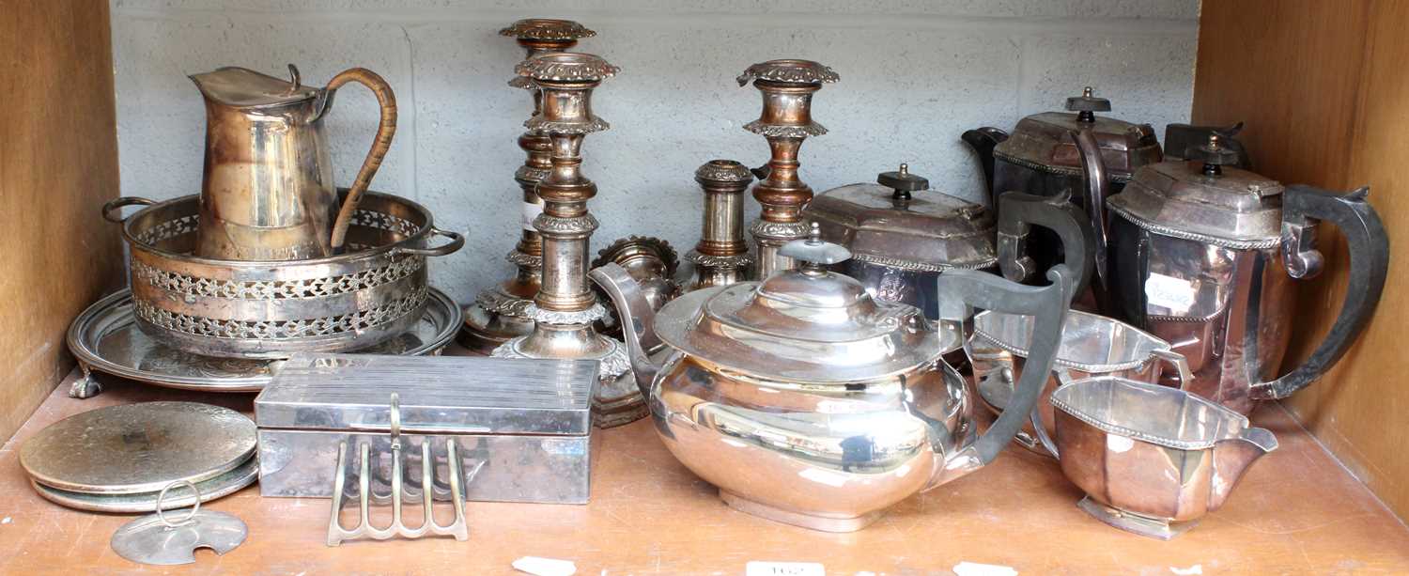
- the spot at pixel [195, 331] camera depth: 4 ft
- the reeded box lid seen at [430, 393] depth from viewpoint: 4 ft
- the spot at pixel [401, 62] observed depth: 5 ft
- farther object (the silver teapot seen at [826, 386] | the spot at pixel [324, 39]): The spot at pixel [324, 39]
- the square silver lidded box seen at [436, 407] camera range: 4 ft
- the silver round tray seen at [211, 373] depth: 4 ft
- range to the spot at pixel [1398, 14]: 4 ft
